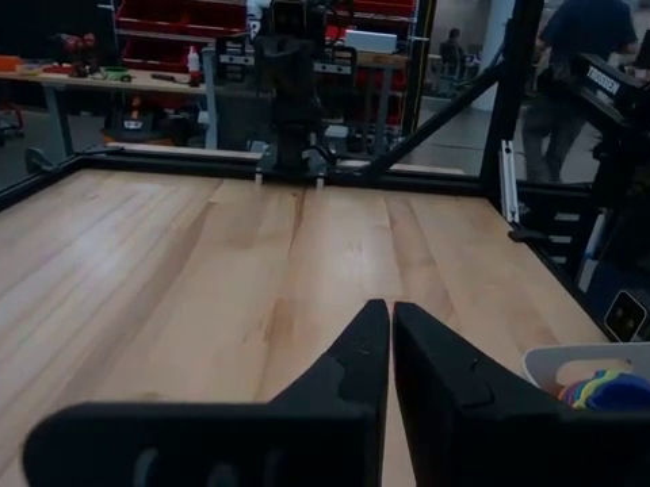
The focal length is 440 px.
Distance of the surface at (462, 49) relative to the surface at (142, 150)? 5.152 meters
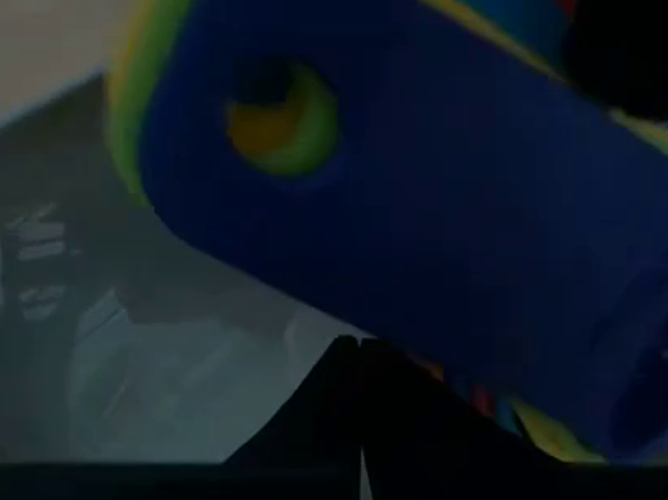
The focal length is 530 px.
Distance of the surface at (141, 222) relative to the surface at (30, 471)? 0.121 meters
